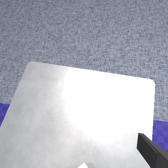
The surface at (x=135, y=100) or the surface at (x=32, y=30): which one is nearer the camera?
The surface at (x=135, y=100)
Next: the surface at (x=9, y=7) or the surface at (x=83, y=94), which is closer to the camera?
The surface at (x=83, y=94)
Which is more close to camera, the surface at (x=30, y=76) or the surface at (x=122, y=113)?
The surface at (x=122, y=113)
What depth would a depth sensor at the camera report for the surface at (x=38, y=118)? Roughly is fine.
43 centimeters
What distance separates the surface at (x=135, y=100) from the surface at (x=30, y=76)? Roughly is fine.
31 centimeters
